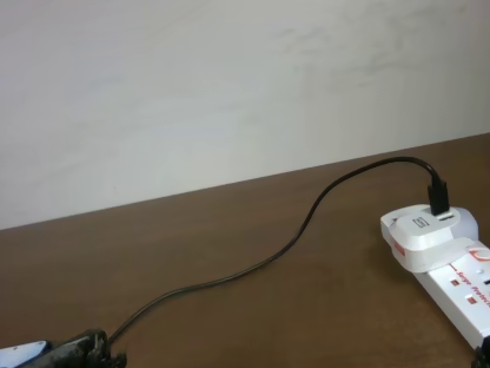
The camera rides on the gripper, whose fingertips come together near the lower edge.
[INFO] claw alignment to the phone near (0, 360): left by 289 mm, then down by 213 mm
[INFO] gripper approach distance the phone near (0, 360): 200 mm
